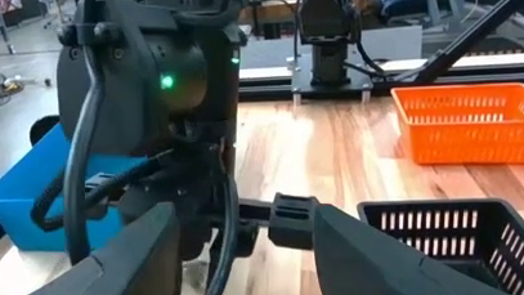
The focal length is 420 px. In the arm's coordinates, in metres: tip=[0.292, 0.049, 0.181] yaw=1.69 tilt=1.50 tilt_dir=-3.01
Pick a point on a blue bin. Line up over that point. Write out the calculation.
Blue bin: pixel (21, 190)
Where the gripper would land: below the picture
Gap right in the picture ≈ -0.241 m
Gap up in the picture ≈ 0.310 m
Picture right, in the arm's axes = (cos(yaw), sin(yaw)) = (cos(1.69), sin(1.69)) = (-0.119, 0.993)
Picture up, in the arm's axes = (-sin(yaw), cos(yaw)) = (-0.993, -0.119)
Move = gap right * picture right + gap up * picture up = -0.241 * (-0.119, 0.993) + 0.310 * (-0.993, -0.119) = (-0.279, -0.276) m
Goal = tip + move = (0.292, 0.049) + (-0.279, -0.276) = (0.013, -0.227) m
Length of the move = sqrt((-0.279)^2 + (-0.276)^2) = 0.392 m
Already lined up (within 0.02 m)? 0.392 >= 0.02, so no
